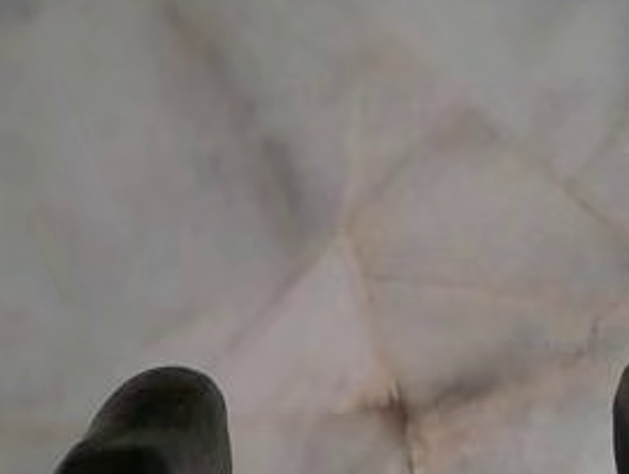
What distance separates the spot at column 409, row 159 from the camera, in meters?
Somewhere near 0.742 meters.
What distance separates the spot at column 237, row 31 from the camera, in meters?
Somewhere near 0.788 meters.
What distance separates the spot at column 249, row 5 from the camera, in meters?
Somewhere near 0.799 meters.
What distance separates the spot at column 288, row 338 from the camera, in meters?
Somewhere near 0.694 meters.
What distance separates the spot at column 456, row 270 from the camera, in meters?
Somewhere near 0.709 meters.
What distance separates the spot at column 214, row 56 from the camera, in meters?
Somewhere near 0.778 meters.
